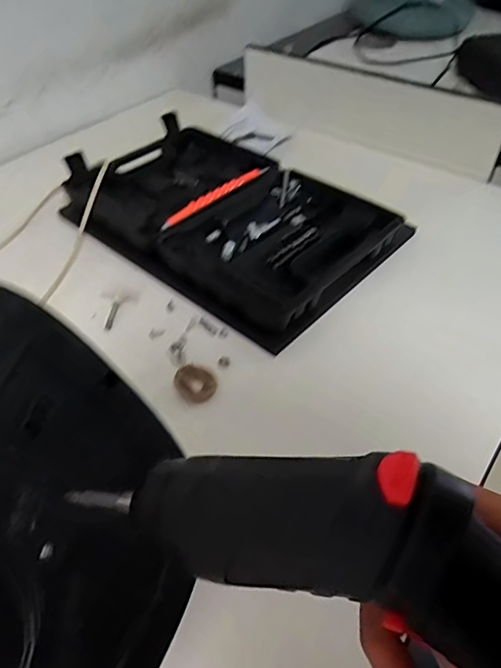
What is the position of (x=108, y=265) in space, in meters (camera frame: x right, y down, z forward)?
(-0.151, -0.072, 0.521)

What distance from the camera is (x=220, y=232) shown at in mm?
519

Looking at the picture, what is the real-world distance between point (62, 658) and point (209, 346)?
0.259m

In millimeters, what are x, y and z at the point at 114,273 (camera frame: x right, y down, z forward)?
(-142, -63, 511)

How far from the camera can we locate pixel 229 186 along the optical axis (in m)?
0.561

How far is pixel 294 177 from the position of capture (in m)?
0.576

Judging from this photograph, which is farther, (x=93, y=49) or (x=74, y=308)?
(x=93, y=49)

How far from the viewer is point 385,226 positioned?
528mm

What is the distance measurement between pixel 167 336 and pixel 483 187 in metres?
0.464

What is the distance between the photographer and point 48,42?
2.252 feet

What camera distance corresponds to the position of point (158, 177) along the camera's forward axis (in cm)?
58.6

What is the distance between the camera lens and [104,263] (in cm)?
52.3

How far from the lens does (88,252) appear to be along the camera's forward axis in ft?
1.756

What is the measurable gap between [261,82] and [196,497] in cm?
71.6

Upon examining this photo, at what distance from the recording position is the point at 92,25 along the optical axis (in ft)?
2.366

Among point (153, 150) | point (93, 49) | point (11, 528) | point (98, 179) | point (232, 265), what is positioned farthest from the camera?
point (93, 49)

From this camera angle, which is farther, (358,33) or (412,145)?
(358,33)

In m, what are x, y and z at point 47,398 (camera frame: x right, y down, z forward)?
(-0.100, 0.032, 0.241)

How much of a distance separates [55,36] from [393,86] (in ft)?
1.546

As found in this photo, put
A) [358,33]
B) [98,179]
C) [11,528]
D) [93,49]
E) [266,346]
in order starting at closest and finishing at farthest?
[11,528] → [266,346] → [98,179] → [93,49] → [358,33]

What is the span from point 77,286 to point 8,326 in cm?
27.0

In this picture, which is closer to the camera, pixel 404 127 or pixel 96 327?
pixel 96 327

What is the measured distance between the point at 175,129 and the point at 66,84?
0.761 ft
